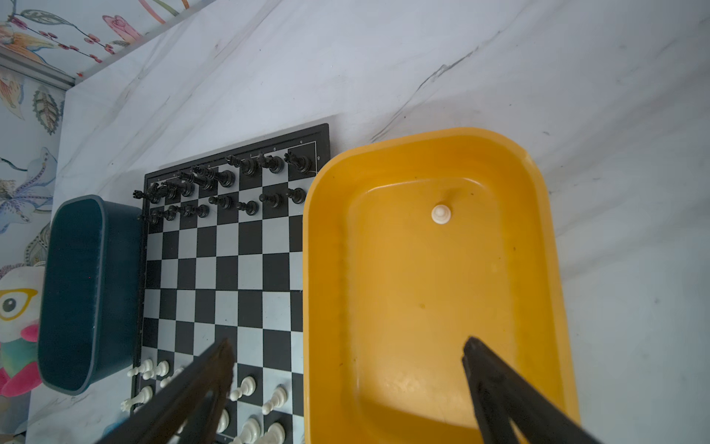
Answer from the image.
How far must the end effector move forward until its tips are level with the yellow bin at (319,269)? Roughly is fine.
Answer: 0.10 metres.
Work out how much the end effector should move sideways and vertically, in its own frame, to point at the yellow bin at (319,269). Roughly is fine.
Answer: 0.02 metres to the left and 0.05 metres down.
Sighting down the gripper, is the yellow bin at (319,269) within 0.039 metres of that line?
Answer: No.
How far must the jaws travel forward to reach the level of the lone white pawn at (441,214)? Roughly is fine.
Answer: 0.12 metres.
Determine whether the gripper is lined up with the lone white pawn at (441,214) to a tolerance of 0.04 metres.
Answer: No.
